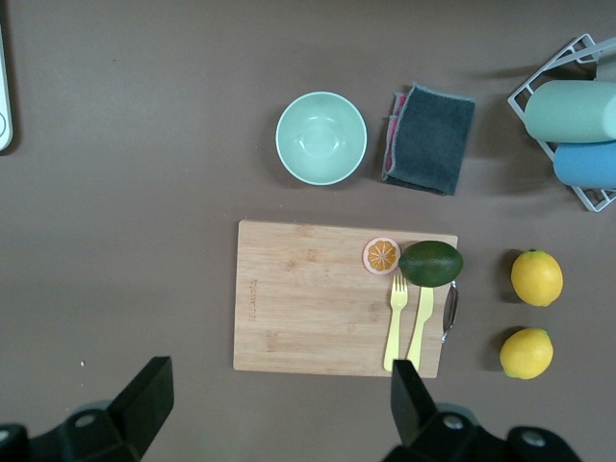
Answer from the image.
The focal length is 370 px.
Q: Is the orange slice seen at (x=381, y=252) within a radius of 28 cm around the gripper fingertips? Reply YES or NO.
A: NO
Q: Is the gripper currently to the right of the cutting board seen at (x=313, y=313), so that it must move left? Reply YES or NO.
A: NO
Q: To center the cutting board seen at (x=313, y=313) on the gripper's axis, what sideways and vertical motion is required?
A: Go 0.019 m right and 0.112 m down.
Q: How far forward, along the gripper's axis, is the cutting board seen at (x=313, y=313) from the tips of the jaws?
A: Roughly 0.402 m ahead of the tips.
